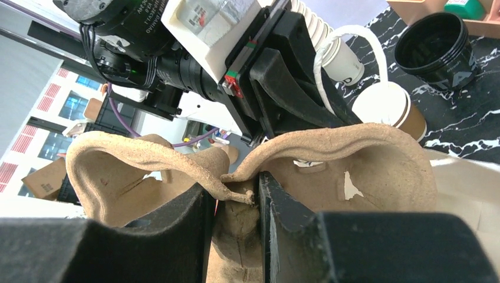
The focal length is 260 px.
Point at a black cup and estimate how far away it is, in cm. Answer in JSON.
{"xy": [441, 32], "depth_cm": 38.4}
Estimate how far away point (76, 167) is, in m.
0.133
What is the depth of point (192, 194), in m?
0.100
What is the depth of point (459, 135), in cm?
38.6
